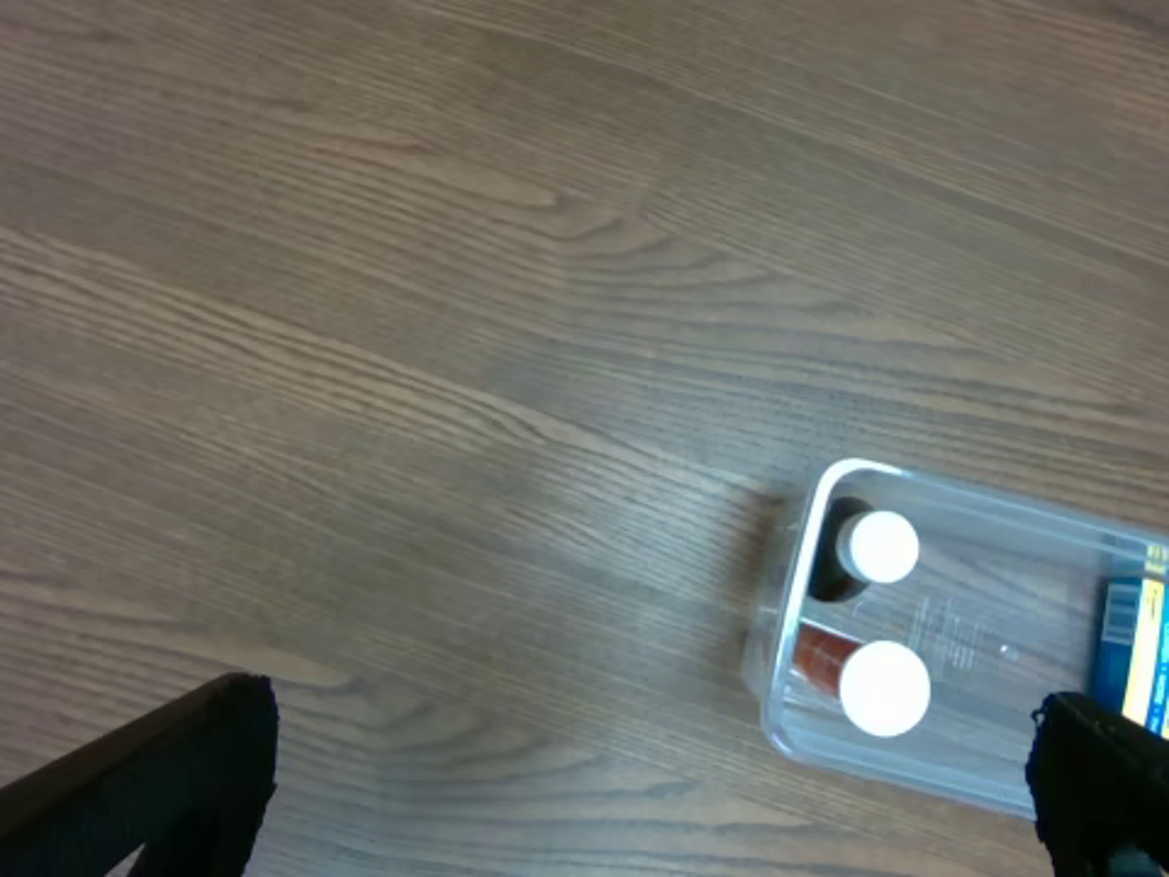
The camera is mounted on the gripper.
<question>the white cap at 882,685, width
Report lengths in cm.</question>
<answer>about 3.3 centimeters</answer>
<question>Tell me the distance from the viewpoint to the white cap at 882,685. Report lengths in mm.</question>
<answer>about 292 millimeters</answer>
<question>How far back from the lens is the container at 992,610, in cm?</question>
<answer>about 44.5 centimeters</answer>
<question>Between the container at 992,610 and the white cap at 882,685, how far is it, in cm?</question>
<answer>about 18.7 centimeters</answer>
